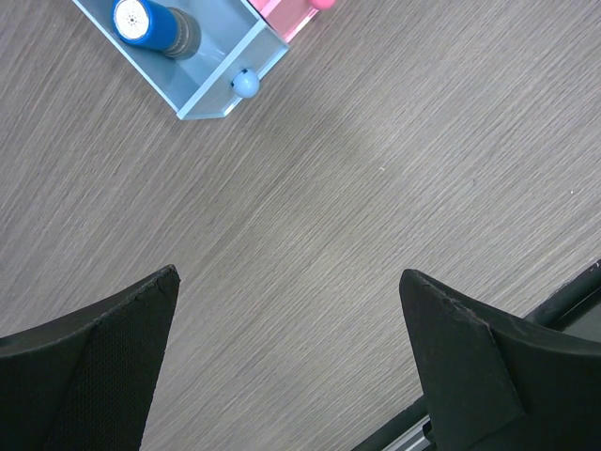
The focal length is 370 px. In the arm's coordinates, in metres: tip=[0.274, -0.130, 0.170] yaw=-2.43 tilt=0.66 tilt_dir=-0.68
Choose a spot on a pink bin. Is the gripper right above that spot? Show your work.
Pink bin: at (286, 16)
Spot straight below the gripper: (320, 206)
Offset right in the image: about -0.019 m
Offset up in the image: about 0.129 m
Image right, in the arm's axes = (cos(yaw), sin(yaw)) = (cos(-2.43), sin(-2.43)) = (-0.757, -0.653)
Image up, in the arm's axes = (-sin(yaw), cos(yaw)) = (0.653, -0.757)
Move = offset right * image right + offset up * image up = -0.019 * (-0.757, -0.653) + 0.129 * (0.653, -0.757) = (0.099, -0.085) m
Goal = tip + move = (0.274, -0.130) + (0.099, -0.085) = (0.373, -0.215) m
Distance to move = sqrt(0.099^2 + (-0.085)^2) = 0.130 m
Lined up (within 0.02 m)? 0.130 >= 0.02, so no
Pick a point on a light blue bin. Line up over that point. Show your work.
Light blue bin: at (186, 77)
Spot straight below the gripper: (320, 206)
Offset right in the image: about -0.099 m
Offset up in the image: about 0.098 m
Image right, in the arm's axes = (cos(yaw), sin(yaw)) = (cos(-2.43), sin(-2.43)) = (-0.757, -0.653)
Image up, in the arm's axes = (-sin(yaw), cos(yaw)) = (0.653, -0.757)
Move = offset right * image right + offset up * image up = -0.099 * (-0.757, -0.653) + 0.098 * (0.653, -0.757) = (0.139, -0.010) m
Goal = tip + move = (0.274, -0.130) + (0.139, -0.010) = (0.413, -0.140) m
Distance to move = sqrt(0.139^2 + (-0.010)^2) = 0.139 m
Lined up already (within 0.02 m)? 0.139 >= 0.02, so no
